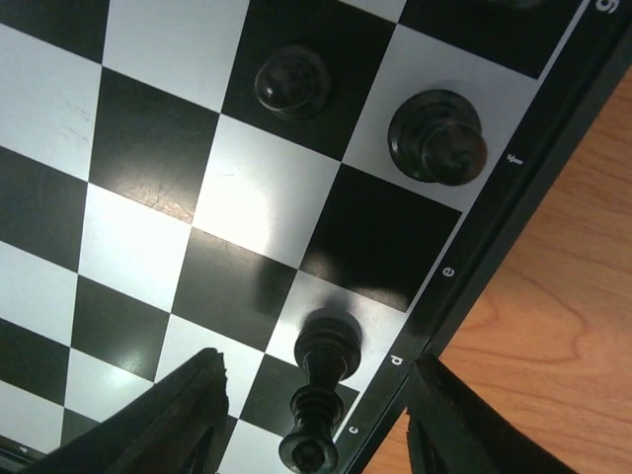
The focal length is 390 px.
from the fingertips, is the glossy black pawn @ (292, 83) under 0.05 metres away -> No
